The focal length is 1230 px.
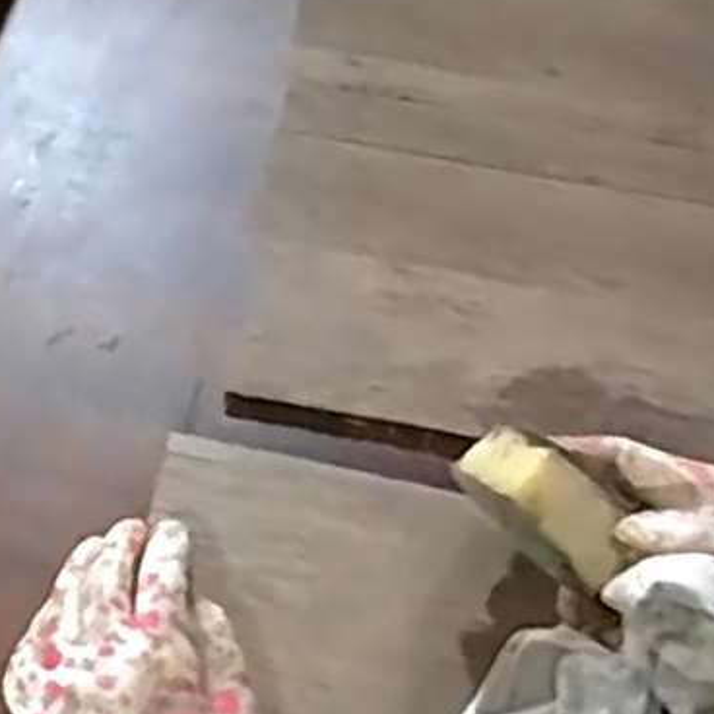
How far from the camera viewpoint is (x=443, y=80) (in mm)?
668

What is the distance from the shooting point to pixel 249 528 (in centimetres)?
57.3

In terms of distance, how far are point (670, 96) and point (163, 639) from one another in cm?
38.8

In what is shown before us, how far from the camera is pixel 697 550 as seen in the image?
0.513m

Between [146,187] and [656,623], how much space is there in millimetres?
339

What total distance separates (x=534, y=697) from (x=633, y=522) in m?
0.086

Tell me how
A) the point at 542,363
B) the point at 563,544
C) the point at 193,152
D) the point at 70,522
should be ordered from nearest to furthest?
the point at 563,544 → the point at 70,522 → the point at 542,363 → the point at 193,152

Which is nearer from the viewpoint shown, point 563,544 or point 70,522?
point 563,544

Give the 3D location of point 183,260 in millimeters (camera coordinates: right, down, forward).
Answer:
(-93, -51, 655)

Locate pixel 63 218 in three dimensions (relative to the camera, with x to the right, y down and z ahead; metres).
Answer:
(-0.159, -0.074, 0.654)

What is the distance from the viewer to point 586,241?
638 millimetres

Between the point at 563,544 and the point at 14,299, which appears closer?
the point at 563,544

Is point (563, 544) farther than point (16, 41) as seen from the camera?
No

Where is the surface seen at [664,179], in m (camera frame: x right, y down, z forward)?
(0.159, -0.094, 0.661)

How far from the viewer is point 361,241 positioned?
62.3 cm

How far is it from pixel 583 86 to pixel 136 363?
0.925 ft

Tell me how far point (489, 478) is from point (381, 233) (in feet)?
0.513

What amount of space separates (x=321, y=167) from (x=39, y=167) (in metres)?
0.162

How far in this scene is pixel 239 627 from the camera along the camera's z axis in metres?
0.554

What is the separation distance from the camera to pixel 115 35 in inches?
29.10

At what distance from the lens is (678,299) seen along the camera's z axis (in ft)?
2.091

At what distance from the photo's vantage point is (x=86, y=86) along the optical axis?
71.1 cm

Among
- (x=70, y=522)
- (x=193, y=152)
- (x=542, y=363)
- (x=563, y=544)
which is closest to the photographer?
(x=563, y=544)
